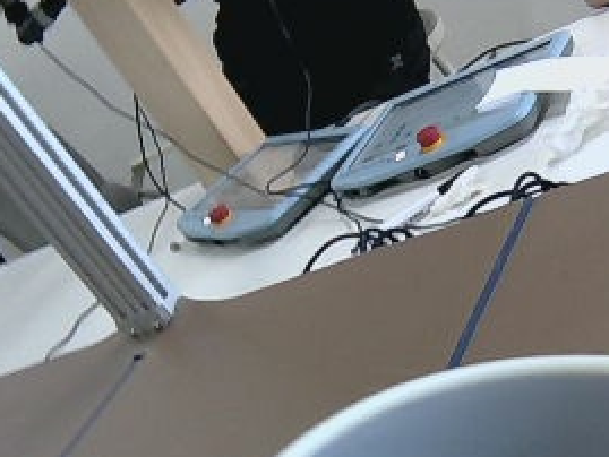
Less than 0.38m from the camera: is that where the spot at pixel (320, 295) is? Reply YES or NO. NO
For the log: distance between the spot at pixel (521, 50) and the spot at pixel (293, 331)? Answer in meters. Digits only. 0.65
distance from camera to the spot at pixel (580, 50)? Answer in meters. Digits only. 1.30
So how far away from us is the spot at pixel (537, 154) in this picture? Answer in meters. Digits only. 1.10
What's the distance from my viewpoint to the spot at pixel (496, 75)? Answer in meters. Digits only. 1.28
